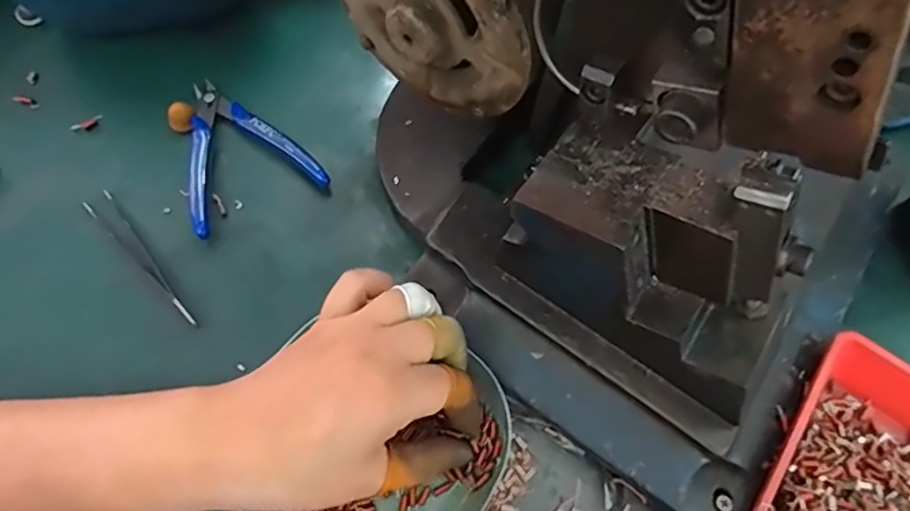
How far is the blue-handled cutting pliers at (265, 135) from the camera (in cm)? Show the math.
Edge pixels: (208, 79), (208, 237)
True size across the view: about 10.8 cm
Apparent size = 237 - 79 = 158 px
Focal length: about 580 px
Depth = focal length * true size / apparent size = 580 * 10.8 / 158 = 39.6 cm
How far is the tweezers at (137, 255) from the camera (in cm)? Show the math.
Edge pixels: (86, 201), (197, 327)
True size across the view: about 10.3 cm
Apparent size = sqrt((197 - 86)^2 + (327 - 201)^2) = 168 px
Depth = focal length * true size / apparent size = 580 * 10.3 / 168 = 35.6 cm
